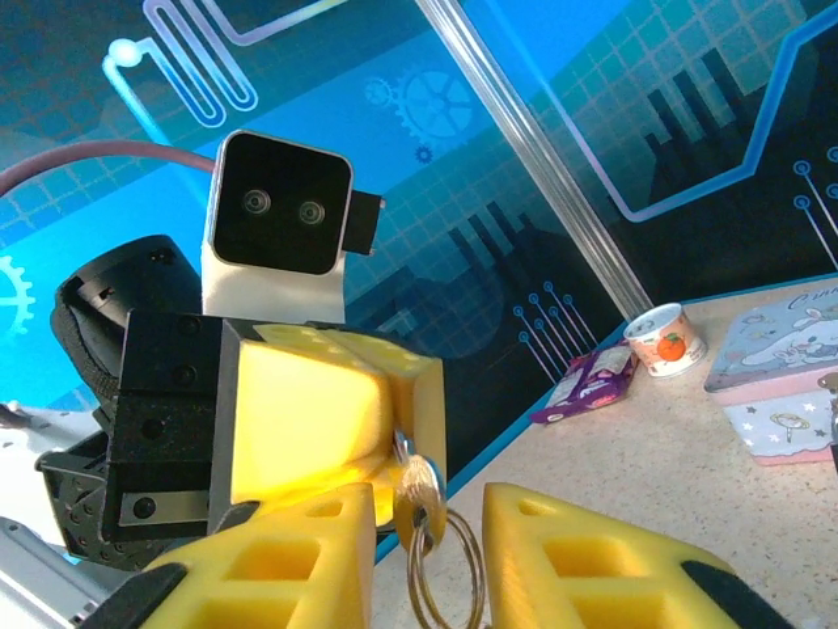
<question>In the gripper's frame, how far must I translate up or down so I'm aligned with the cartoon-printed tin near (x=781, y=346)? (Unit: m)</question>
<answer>down by 0.118 m</answer>
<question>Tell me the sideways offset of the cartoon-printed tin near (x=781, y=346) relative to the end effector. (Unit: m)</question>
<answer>right by 0.272 m</answer>
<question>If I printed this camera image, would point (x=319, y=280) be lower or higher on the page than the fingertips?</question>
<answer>higher</answer>
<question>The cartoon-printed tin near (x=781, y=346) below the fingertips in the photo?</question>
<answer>no</answer>
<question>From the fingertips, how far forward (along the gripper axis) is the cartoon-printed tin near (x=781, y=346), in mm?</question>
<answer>around 272 mm</answer>
